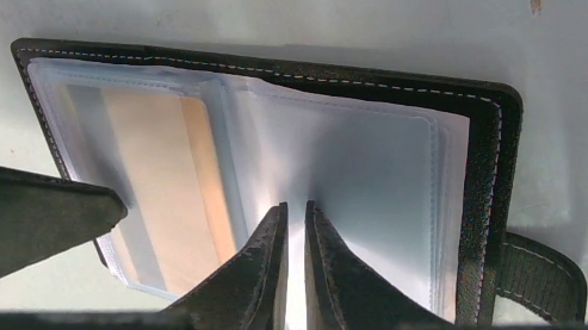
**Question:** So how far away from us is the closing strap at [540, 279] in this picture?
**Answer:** Close to 0.126 m.

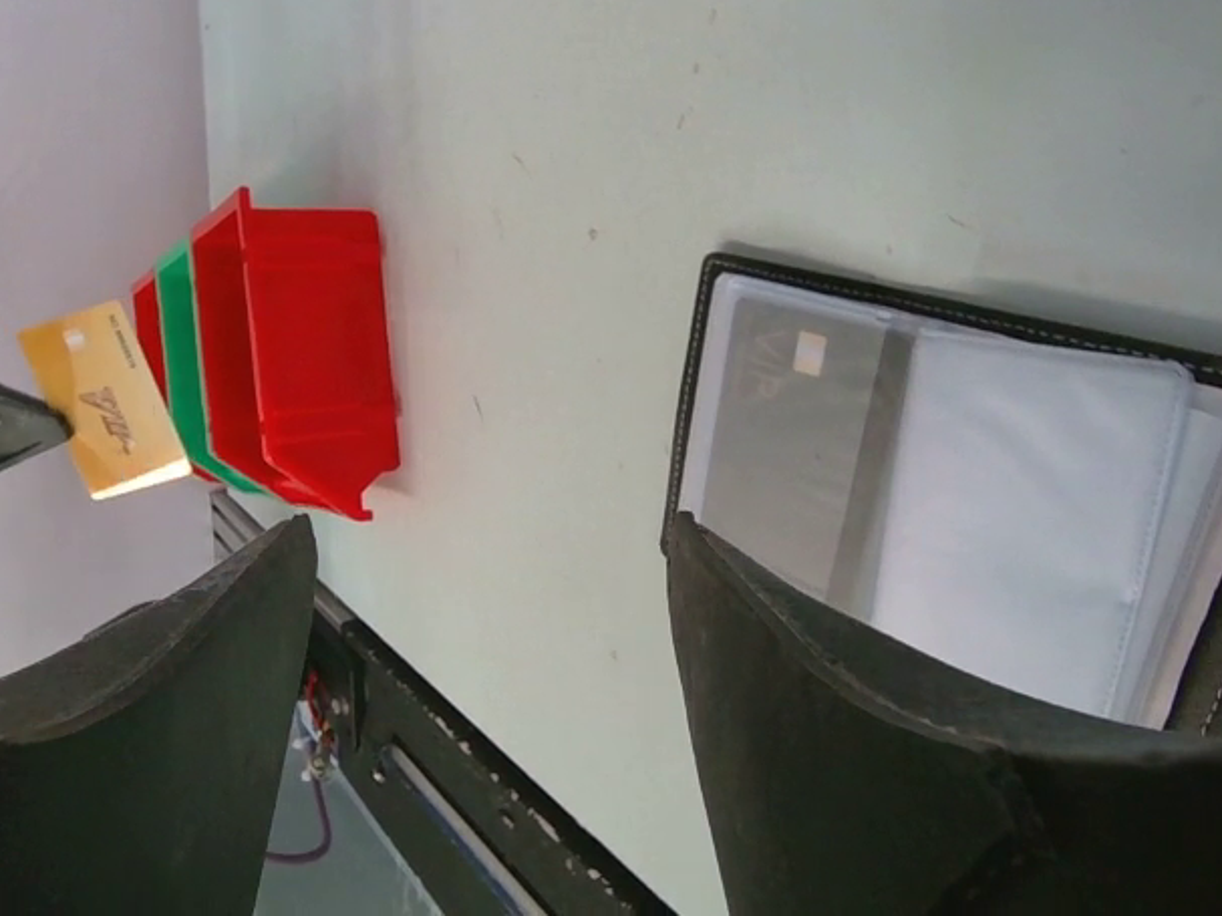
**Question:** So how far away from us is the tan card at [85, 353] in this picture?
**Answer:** Close to 0.392 m.

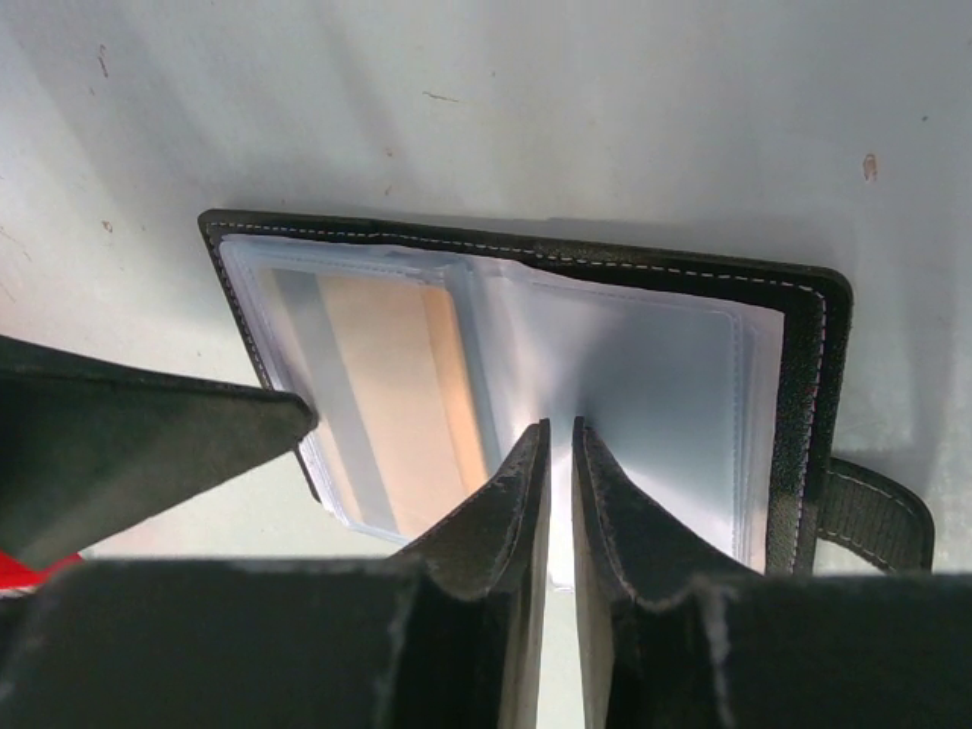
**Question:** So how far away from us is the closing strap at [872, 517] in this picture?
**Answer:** Close to 0.126 m.

